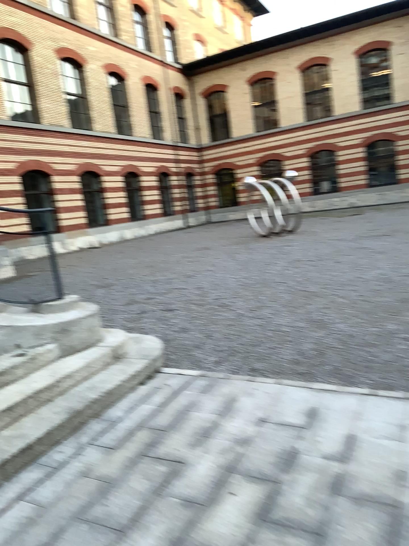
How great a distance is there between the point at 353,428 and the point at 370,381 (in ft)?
2.61

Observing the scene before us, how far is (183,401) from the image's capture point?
11.5 feet

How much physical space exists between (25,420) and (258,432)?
1601 mm

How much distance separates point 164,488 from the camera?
2.49 m

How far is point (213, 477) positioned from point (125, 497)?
486mm

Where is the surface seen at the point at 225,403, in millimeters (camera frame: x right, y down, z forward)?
(168, 1028, 3420)

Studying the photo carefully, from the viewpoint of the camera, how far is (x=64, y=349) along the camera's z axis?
13.0 feet

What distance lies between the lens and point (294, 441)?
111 inches

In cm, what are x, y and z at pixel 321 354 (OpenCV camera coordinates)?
(112, 82, 427)

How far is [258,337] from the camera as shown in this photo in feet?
16.0

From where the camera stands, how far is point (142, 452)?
288 centimetres

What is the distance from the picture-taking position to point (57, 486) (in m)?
2.60

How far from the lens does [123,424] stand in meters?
3.24

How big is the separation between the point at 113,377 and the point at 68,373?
371mm

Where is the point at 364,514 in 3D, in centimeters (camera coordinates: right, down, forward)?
(76, 117, 215)

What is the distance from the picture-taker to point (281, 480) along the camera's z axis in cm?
245
